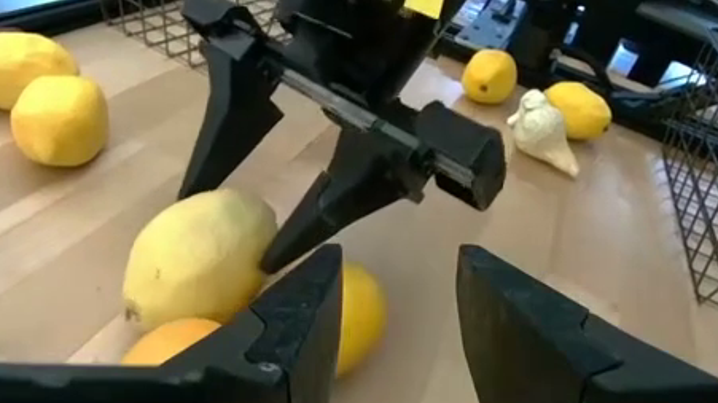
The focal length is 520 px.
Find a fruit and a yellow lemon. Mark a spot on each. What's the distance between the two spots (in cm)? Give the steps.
Fruit: pixel (195, 274), depth: about 22.0 cm
Yellow lemon: pixel (363, 306), depth: about 21.5 cm
Offset across the image: about 7.3 cm
Depth offset = 22.0 - 21.5 = 0.5 cm
Total distance = sqrt(offset across the image^2 + depth offset^2) = sqrt(7.3^2 + 0.5^2) = 7.3 cm
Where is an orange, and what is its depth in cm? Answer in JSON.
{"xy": [163, 344], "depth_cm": 17.6}
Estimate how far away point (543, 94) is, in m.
0.448
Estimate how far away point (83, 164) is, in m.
0.308
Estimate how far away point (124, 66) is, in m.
0.414
